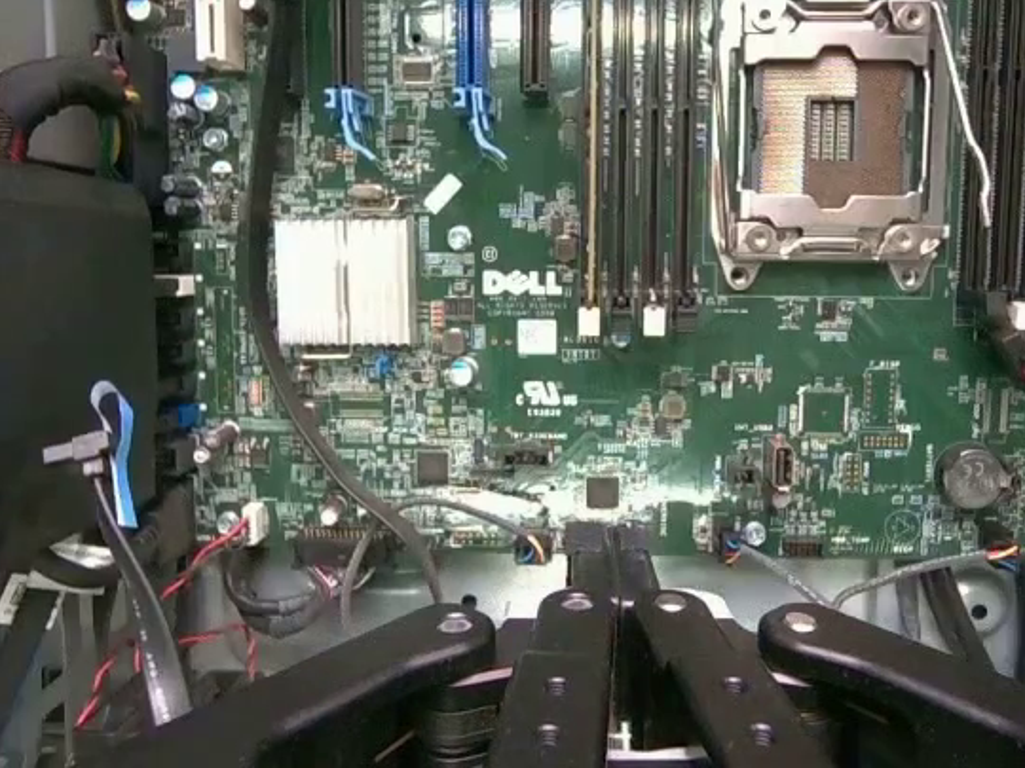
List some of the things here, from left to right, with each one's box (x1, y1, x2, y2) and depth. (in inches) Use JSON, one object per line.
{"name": "black cable", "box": [30, 484, 194, 592], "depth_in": 9.5}
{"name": "black cable", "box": [93, 478, 192, 726], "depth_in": 6.3}
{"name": "black cable", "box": [222, 550, 330, 618], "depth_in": 10.3}
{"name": "silver heatsink", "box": [275, 218, 416, 347], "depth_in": 9.6}
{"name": "blue plastic clip", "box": [325, 87, 378, 163], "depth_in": 9.3}
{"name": "gray cable", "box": [340, 497, 530, 633], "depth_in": 9.8}
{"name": "blue plastic clip", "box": [454, 85, 507, 163], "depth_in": 9.1}
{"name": "black cable", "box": [921, 569, 995, 669], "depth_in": 10.5}

